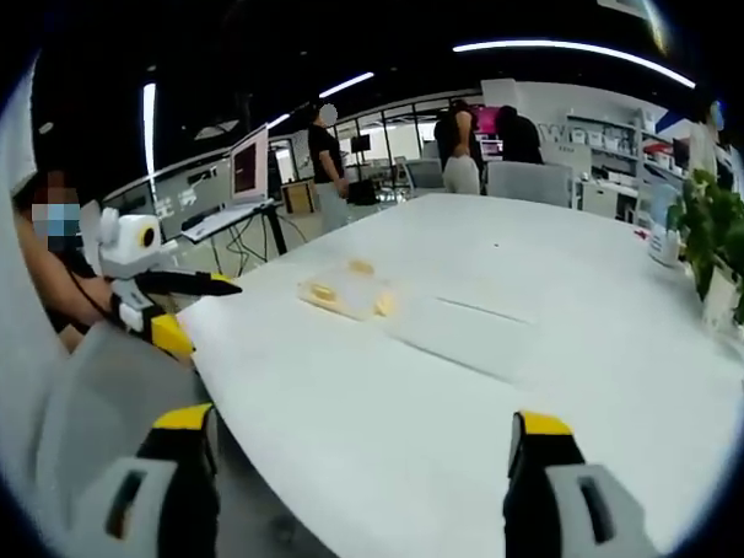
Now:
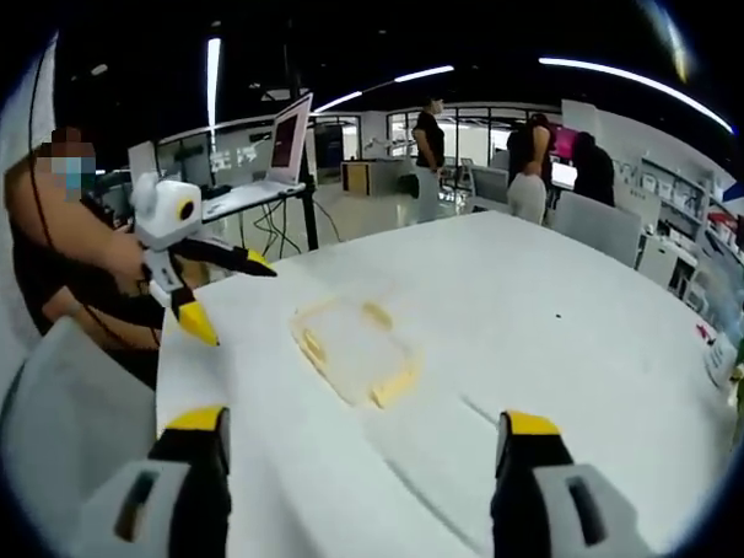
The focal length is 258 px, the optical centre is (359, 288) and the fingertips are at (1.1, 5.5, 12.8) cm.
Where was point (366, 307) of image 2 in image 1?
[352, 265]
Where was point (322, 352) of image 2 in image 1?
[332, 294]
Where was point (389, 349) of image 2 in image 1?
[376, 286]
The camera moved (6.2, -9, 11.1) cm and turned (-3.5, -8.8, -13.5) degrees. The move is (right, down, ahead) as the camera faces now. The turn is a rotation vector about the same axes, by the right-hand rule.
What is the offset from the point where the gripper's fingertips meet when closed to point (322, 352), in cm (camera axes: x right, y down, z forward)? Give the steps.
Match in image 1: (332, 294)
Lens distortion: small
Corrected for the turn = (332, 294) rotated by (3.5, 8.8, 13.5) degrees = (373, 277)
Disparity in y = 277 − 352 = -75 px
Pixels from centre = 277 − 288 = -11 px
Depth = (focal length × move down − pixels from centre × move ahead) ÷ disparity = (258 × (-9) − (-11) × 11.1) ÷ (-75) = (-2322 − (-122.1)) ÷ (-75) = -2199.9 ÷ (-75) = 29.3 cm
Right of the camera ≈ -4.4 cm
Down from the camera ≈ 7.5 cm
Offset = (right, down, depth) − fingertips = (-4.4, 7.5, 29.3) − (1.1, 5.5, 12.8) = (-5.5, 2.0, 16.5) cm
Would the fingertips close on that exact spot? no
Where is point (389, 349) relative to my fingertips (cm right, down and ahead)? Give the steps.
Match in image 1: (376, 286)
Lens distortion: small
Corrected for the turn = (376, 286) rotated by (3.5, 8.8, 13.5) degrees = (418, 279)
Disparity in y = 279 − 349 = -70 px
Pixels from centre = 279 − 288 = -9 px
Depth = (focal length × move down − pixels from centre × move ahead) ÷ disparity = (258 × (-9) − (-9) × 11.1) ÷ (-70) = (-2322 − (-99.9)) ÷ (-70) = -2222.1 ÷ (-70) = 31.7 cm
Right of the camera ≈ 3.8 cm
Down from the camera ≈ 7.7 cm
Offset = (right, down, depth) − fingertips = (3.8, 7.7, 31.7) − (1.1, 5.5, 12.8) = (2.7, 2.2, 18.9) cm
Would the fingertips close on that exact spot? no
